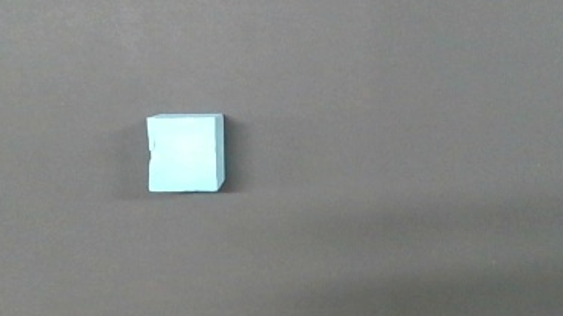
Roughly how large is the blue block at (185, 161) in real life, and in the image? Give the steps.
Physical size: about 6.3 cm
Edges: (184, 115), (187, 191)
Size in pixels = sqrt((187 - 184)^2 + (191 - 115)^2) = 76 px
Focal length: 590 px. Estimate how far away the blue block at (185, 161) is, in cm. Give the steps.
Distance from the camera = focal length * physical size / size in pixels = 590 * 6.3 / 76 = 48.9 cm
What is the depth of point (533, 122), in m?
0.54
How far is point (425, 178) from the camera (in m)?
0.55
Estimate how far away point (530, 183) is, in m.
0.55
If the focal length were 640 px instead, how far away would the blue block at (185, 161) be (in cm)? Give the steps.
Distance from the camera = focal length * physical size / size in pixels = 640 * 6.3 / 76 = 53.1 cm
